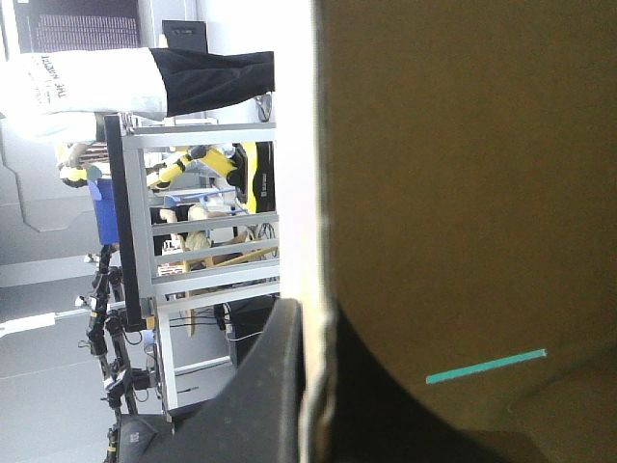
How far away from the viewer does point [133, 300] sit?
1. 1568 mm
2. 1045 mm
1. 1568 mm
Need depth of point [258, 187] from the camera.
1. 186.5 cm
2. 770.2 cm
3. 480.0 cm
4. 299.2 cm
4. 299.2 cm
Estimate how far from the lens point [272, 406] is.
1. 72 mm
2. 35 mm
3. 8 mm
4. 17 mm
1. 72 mm
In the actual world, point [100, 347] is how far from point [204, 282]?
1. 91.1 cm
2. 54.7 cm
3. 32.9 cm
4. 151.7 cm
2. 54.7 cm
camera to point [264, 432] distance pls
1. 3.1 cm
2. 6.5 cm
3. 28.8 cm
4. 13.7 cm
2. 6.5 cm
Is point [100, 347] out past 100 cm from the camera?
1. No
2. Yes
2. Yes
